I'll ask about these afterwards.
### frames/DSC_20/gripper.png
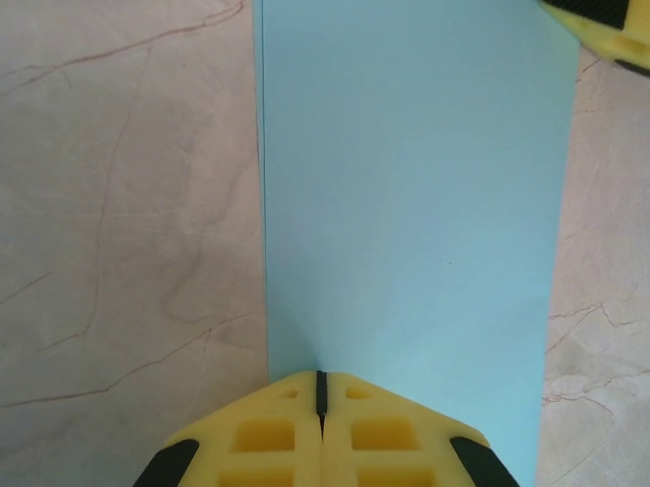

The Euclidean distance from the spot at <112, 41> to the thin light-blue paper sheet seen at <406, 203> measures 0.067 m.
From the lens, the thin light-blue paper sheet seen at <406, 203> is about 0.096 m away.
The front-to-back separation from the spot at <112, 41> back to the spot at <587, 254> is 0.074 m.
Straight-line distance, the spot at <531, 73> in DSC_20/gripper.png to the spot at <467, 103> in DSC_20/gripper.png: 0.025 m.
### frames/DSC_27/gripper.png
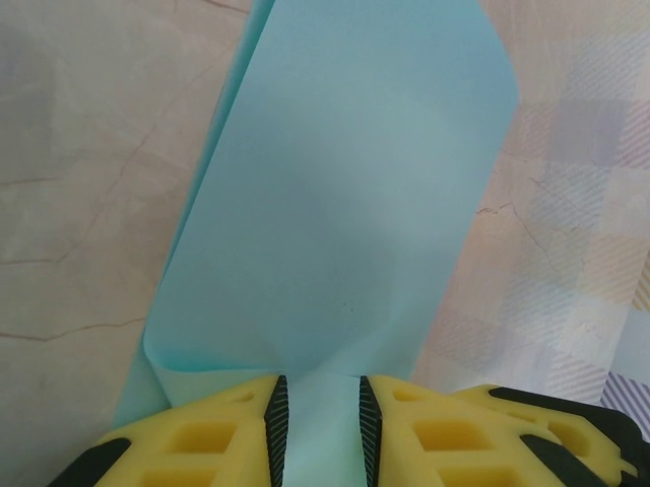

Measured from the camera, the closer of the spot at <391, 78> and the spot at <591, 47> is the spot at <391, 78>.
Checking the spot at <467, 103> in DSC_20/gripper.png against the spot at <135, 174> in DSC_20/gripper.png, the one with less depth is the spot at <135, 174> in DSC_20/gripper.png.
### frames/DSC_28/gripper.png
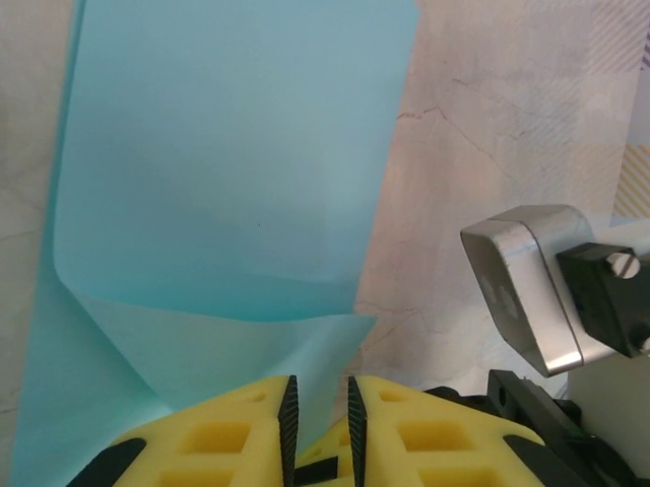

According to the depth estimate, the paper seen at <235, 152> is 0.098 m from the camera.
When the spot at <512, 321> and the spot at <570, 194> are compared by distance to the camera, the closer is the spot at <512, 321>.
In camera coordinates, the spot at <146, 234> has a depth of 0.086 m.
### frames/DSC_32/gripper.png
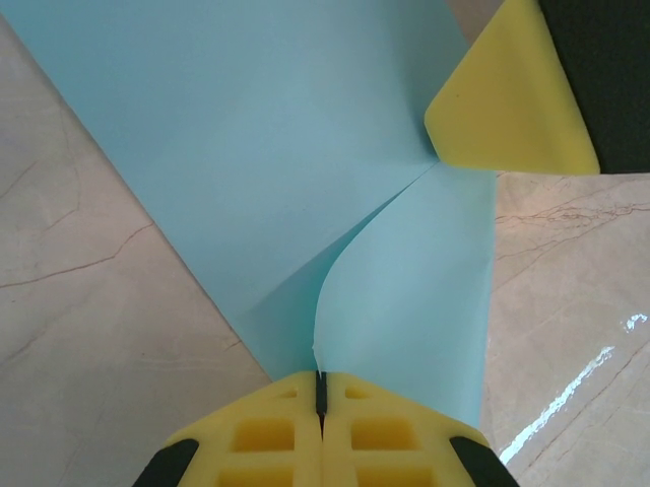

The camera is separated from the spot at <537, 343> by 0.115 m.
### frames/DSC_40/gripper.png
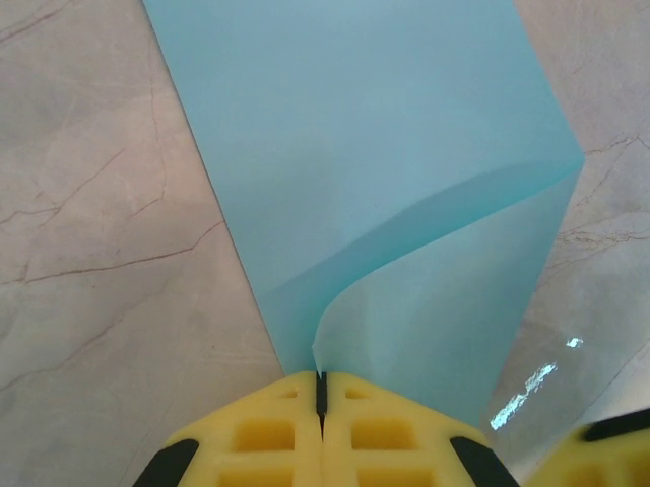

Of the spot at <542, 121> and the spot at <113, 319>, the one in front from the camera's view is the spot at <113, 319>.
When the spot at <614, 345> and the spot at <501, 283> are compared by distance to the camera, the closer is the spot at <501, 283>.
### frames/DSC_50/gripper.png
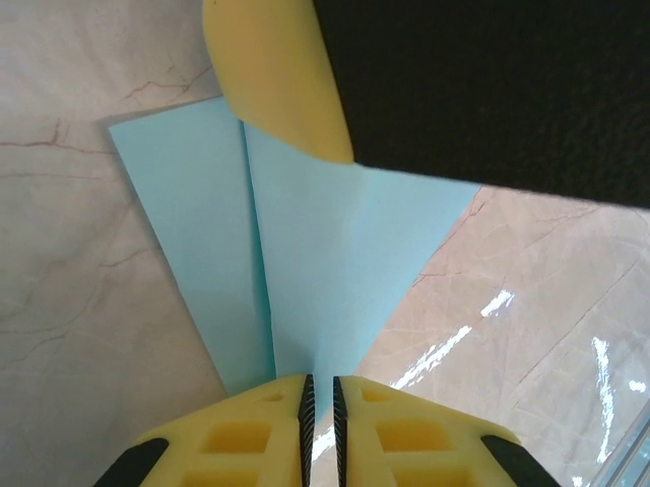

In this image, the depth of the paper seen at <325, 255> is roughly 0.094 m.
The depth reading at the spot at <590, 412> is 0.186 m.
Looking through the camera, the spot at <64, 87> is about 0.064 m away.
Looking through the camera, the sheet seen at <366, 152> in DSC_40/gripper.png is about 0.101 m away.
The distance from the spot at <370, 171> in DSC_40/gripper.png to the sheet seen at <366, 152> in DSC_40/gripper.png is 0.005 m.
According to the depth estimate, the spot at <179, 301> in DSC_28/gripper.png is 0.095 m from the camera.
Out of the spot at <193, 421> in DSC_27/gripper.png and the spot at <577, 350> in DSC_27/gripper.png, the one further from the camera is the spot at <577, 350> in DSC_27/gripper.png.
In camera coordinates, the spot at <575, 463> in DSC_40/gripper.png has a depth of 0.091 m.
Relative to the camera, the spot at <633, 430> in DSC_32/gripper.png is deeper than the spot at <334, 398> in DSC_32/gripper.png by 0.049 m.
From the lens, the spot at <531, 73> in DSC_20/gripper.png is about 0.107 m away.
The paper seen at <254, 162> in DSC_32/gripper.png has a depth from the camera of 0.092 m.
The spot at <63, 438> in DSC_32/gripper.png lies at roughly 0.080 m from the camera.
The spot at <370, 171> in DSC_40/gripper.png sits 0.102 m from the camera.
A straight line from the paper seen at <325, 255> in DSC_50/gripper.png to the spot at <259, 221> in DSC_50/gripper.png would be 0.019 m long.
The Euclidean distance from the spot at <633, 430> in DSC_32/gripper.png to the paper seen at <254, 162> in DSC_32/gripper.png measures 0.143 m.
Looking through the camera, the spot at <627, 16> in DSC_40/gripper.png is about 0.144 m away.
